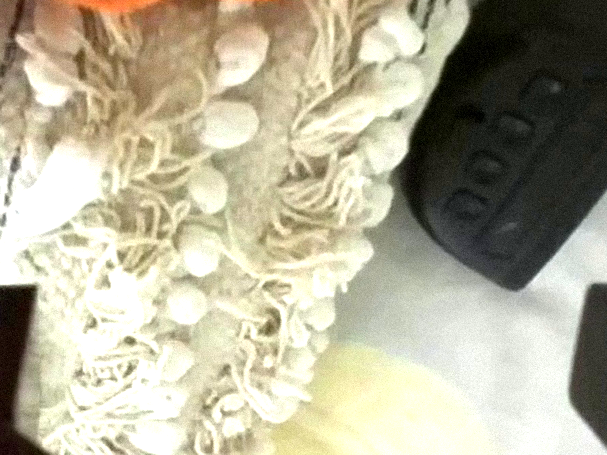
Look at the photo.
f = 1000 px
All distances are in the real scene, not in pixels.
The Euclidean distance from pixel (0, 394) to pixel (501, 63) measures 231 millimetres.
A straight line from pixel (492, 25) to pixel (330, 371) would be 157 millimetres long.
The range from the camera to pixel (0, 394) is 121 millimetres.
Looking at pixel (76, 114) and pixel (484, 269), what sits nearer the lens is pixel (76, 114).
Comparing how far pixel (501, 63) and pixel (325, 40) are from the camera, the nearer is pixel (325, 40).
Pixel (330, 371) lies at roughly 414 millimetres from the camera.
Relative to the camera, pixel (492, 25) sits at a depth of 325 millimetres.
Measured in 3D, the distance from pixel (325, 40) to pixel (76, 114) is 67 millimetres.
